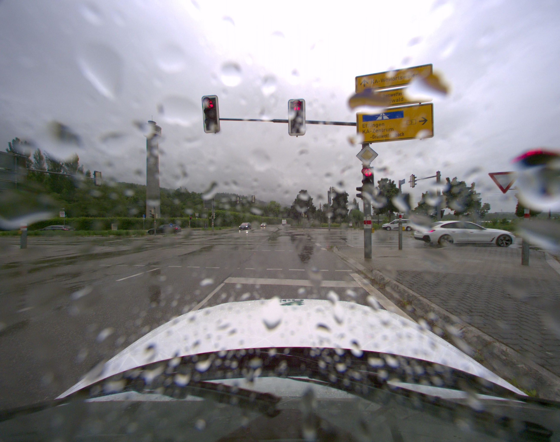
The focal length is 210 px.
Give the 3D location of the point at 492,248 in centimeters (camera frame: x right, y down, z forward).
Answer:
(974, 131, 981)

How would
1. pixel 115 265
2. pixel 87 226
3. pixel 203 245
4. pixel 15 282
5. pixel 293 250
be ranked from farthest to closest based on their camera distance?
pixel 87 226 → pixel 203 245 → pixel 293 250 → pixel 115 265 → pixel 15 282

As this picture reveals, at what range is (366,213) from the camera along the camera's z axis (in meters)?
8.12

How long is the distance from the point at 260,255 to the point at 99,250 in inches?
410

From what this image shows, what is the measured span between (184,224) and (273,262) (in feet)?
160

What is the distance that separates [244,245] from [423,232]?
34.5ft

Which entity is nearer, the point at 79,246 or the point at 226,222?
the point at 79,246

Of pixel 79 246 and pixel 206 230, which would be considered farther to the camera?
pixel 206 230

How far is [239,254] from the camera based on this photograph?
945 centimetres

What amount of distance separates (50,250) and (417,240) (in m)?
21.8

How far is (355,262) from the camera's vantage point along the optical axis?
24.2 ft

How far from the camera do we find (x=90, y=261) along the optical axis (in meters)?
8.51

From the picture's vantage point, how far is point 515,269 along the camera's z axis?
250 inches

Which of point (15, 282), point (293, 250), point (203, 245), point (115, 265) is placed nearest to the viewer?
point (15, 282)

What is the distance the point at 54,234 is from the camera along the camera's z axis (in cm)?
2764

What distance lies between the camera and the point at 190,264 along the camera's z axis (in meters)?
7.43

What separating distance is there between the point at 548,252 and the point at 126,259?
17675mm

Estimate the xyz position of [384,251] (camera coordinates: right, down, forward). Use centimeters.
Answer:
(455, 145, 952)

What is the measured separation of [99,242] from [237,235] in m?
18.8

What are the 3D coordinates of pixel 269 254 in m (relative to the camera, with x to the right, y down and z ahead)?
(-0.66, 1.51, 9.27)

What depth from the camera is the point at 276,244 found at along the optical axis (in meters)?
13.5

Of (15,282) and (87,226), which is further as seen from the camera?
(87,226)

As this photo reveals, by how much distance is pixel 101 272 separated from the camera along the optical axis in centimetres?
644
